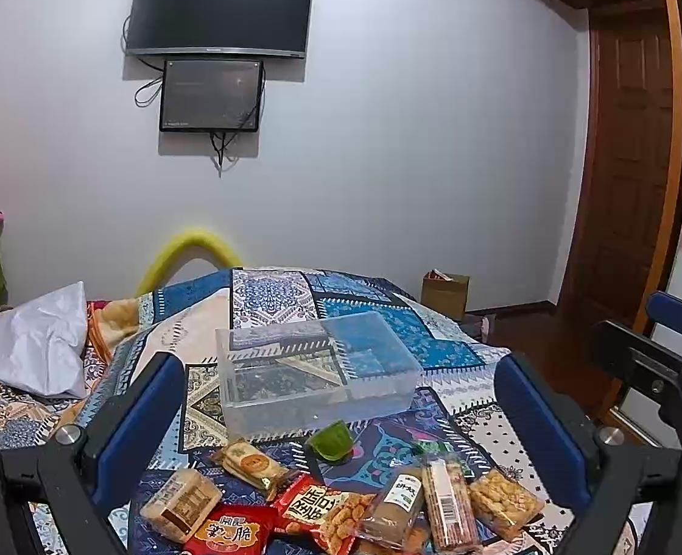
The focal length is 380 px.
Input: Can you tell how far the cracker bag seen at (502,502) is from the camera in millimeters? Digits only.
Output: 301
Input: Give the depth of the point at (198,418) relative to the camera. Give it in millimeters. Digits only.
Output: 463
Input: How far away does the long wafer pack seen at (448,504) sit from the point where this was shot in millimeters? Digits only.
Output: 301
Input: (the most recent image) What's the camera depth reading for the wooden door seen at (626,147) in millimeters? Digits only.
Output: 1515
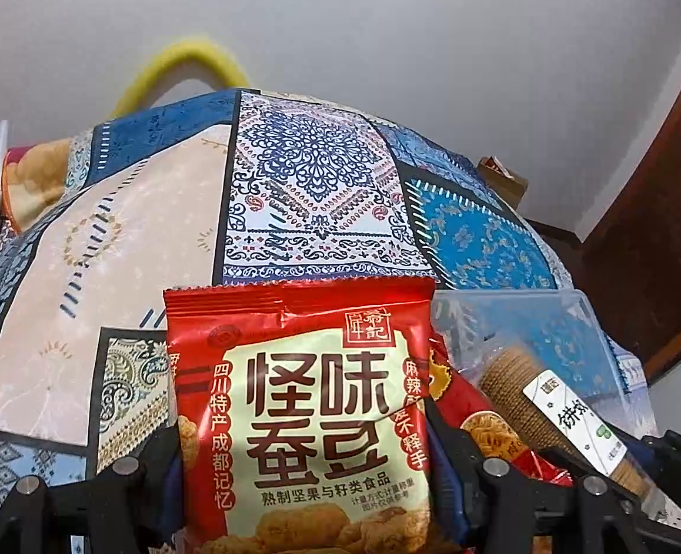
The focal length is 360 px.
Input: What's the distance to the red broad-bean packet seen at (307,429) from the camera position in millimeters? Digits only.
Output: 85
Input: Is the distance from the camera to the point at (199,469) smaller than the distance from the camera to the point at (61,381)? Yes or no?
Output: yes
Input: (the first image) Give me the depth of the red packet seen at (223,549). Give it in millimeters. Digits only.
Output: 254
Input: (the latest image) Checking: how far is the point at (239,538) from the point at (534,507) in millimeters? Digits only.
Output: 70
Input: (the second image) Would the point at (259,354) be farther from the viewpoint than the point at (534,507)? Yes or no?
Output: yes
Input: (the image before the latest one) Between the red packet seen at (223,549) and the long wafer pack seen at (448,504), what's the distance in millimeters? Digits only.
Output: 210
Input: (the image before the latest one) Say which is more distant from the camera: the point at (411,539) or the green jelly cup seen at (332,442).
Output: green jelly cup seen at (332,442)
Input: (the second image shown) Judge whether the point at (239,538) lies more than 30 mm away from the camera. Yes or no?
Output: yes
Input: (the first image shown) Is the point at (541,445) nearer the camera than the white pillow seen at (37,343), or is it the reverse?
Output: point at (541,445)
